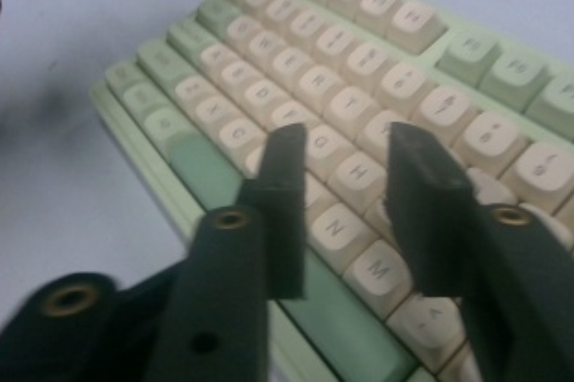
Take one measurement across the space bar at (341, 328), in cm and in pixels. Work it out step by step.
Real size ≈ 1.7 cm
Edge pixels: (319, 349), (364, 308)
Size in the image = √((364 - 319)² + (349 - 308)²) = 61 px
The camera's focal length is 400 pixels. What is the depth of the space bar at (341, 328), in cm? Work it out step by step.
Distance from the camera = focal length · real size / size in the image = 400 · 1.7 / 61 = 11.1 cm
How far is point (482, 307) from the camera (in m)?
0.06
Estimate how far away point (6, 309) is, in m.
0.17
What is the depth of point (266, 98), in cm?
16.3
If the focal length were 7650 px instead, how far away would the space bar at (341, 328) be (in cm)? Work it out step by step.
Distance from the camera = focal length · real size / size in the image = 7650 · 1.7 / 61 = 213.2 cm
